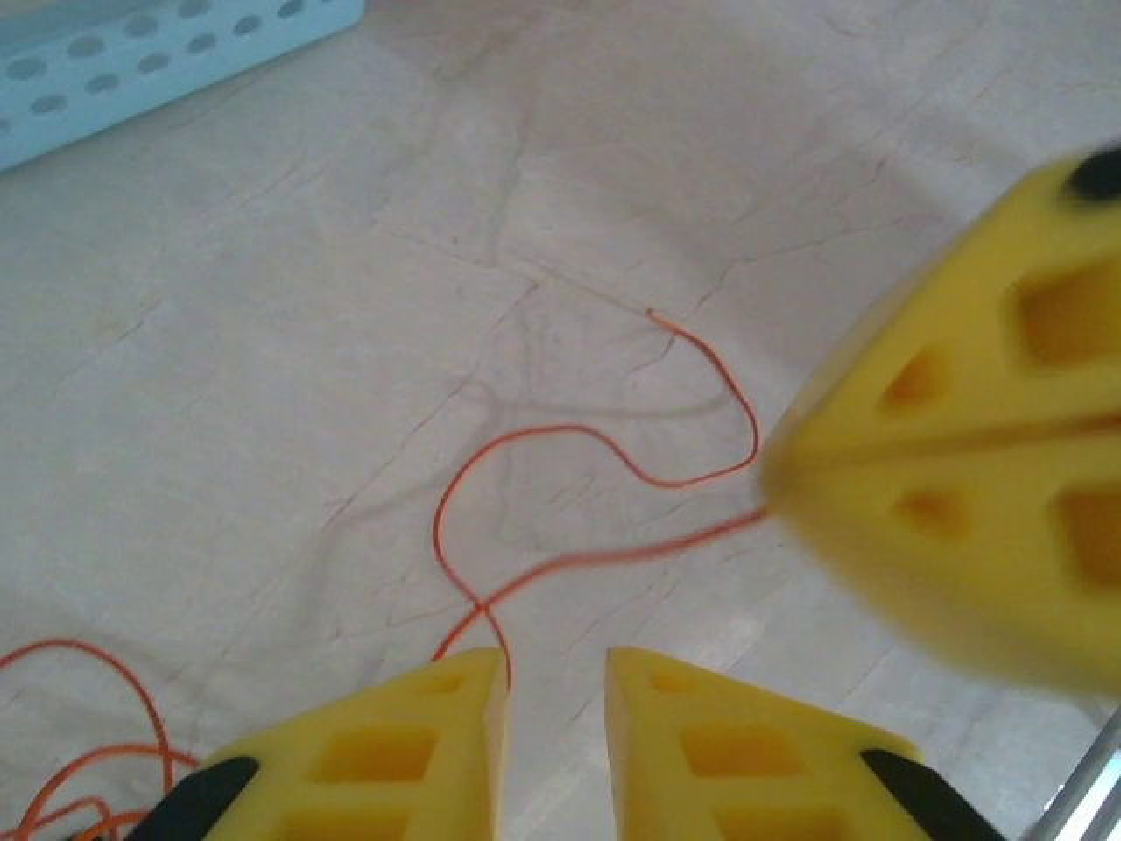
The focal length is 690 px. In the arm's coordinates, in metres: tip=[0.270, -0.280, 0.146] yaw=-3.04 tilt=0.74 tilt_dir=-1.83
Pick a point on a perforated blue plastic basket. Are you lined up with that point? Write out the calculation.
Perforated blue plastic basket: at (88, 65)
Going straight down, the gripper lands at: (425, 628)
Gap right in the picture ≈ -0.098 m
Gap up in the picture ≈ 0.144 m
Picture right, in the arm's axes = (cos(yaw), sin(yaw)) = (cos(-3.04), sin(-3.04)) = (-0.995, -0.101)
Picture up, in the arm's axes = (-sin(yaw), cos(yaw)) = (0.101, -0.995)
Move = gap right * picture right + gap up * picture up = -0.098 * (-0.995, -0.101) + 0.144 * (0.101, -0.995) = (0.112, -0.133) m
Target = tip + move = (0.270, -0.280) + (0.112, -0.133) = (0.382, -0.413) m
Distance to move = sqrt(0.112^2 + (-0.133)^2) = 0.174 m
Lined up (within 0.02 m)? 0.174 >= 0.02, so no
